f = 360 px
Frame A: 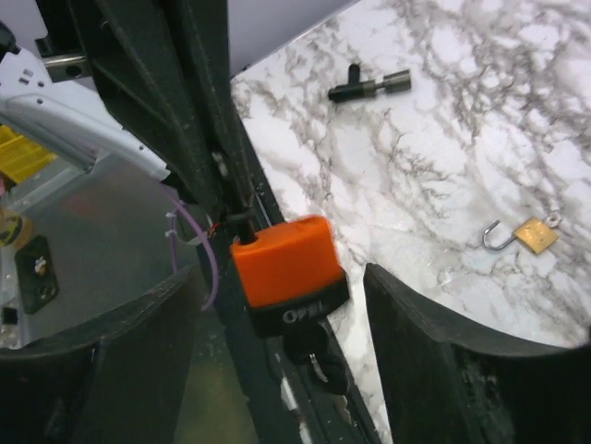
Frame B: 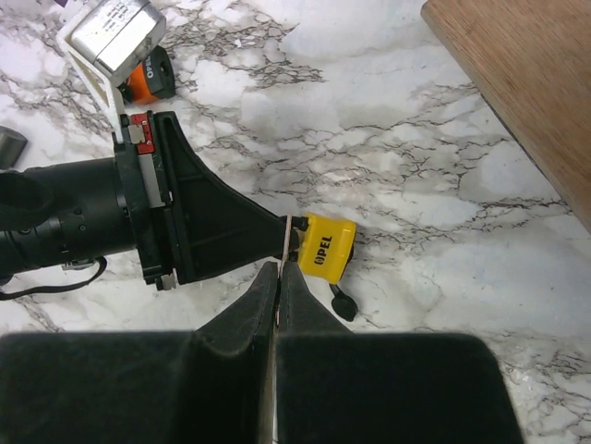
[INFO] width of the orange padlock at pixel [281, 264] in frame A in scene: 4.1 cm.
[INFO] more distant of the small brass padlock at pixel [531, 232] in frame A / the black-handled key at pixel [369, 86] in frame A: The black-handled key.
